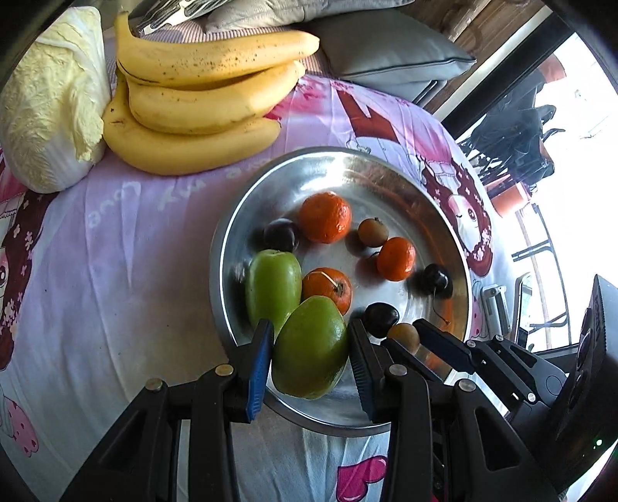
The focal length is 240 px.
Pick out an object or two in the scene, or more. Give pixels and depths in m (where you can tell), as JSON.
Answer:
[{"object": "round metal tray", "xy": [387, 174], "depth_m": 0.206}, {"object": "pink cartoon cloth", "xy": [116, 251], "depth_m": 0.131}, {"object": "napa cabbage", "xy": [50, 108]}, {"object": "green fruit", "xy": [311, 347], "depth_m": 0.098}]

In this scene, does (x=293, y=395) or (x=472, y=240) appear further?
(x=472, y=240)

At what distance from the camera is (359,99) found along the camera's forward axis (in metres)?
0.291

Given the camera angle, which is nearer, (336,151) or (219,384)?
(219,384)

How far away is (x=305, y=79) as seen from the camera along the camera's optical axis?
272 millimetres

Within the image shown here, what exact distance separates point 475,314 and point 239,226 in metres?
0.276

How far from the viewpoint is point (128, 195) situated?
143 mm

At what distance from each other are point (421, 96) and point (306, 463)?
0.627 m

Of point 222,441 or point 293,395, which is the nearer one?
point 222,441

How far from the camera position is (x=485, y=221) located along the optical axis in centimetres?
29.4

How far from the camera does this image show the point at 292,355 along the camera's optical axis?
0.099 meters

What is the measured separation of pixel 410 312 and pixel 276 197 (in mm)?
154

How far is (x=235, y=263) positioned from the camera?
143 mm

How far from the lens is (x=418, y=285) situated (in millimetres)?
213

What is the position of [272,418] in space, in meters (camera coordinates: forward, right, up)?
(0.135, -0.024, -0.103)

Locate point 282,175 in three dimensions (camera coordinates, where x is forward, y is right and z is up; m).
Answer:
(0.167, -0.019, 0.068)

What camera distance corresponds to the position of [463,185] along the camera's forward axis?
0.987 ft

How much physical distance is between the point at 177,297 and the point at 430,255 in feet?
0.760
